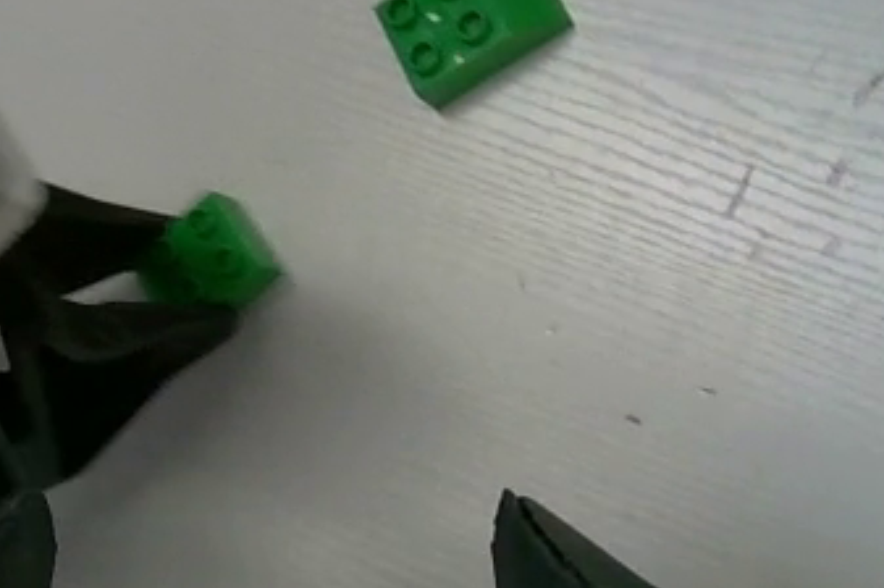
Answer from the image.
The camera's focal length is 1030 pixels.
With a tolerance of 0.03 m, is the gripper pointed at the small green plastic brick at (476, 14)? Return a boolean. false
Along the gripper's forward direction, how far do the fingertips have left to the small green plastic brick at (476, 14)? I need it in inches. 7.5 in
